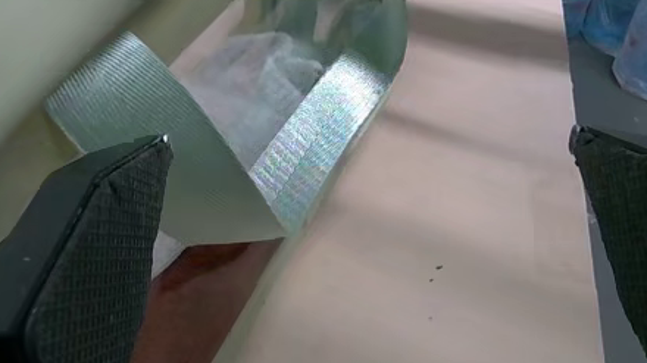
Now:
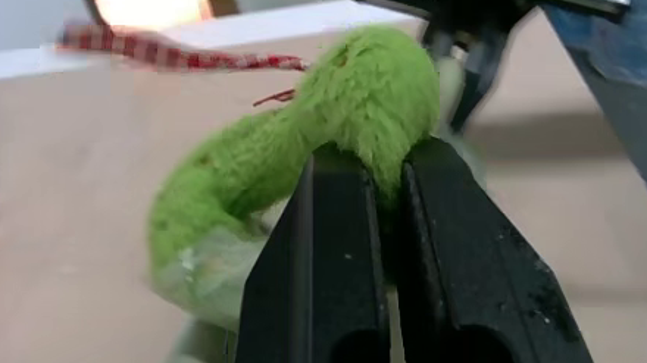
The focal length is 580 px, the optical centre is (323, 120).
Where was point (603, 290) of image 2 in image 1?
[493, 140]
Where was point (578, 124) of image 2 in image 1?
[538, 32]
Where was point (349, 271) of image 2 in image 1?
on the gripper
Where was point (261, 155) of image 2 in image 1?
moved
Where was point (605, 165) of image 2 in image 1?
[544, 65]
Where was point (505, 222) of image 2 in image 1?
on the gripper
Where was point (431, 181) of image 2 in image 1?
on the gripper
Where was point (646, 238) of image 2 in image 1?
[549, 119]
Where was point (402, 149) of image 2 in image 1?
moved
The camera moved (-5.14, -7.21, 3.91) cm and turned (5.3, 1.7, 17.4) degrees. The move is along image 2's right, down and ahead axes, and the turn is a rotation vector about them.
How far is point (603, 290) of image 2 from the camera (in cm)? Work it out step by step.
In image 1: (493, 140)
Lens distortion: small
With the camera's turn undone = (493, 140) rotated by (-5.3, -1.7, -17.4) degrees = (482, 144)
Disparity in y = 144 - 290 = -146 px
Pixels from centre = 144 - 120 = 24 px
Depth = (focal length * move down - pixels from centre * move ahead) / disparity = (580 * (-7.21) - 24 * 3.91) / (-146) = (-4181.8 - 93.84) / (-146) = -4275.64 / (-146) = 29.3 cm
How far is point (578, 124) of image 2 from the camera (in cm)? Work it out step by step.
In image 1: (538, 32)
Lens distortion: small
With the camera's turn undone = (538, 32) rotated by (-5.3, -1.7, -17.4) degrees = (489, 30)
Disparity in y = 30 - 124 = -94 px
Pixels from centre = 30 - 120 = -90 px
Depth = (focal length * move down - pixels from centre * move ahead) / disparity = (580 * (-7.21) - (-90) * 3.91) / (-94) = (-4181.8 - (-351.9)) / (-94) = -3829.9 / (-94) = 40.7 cm
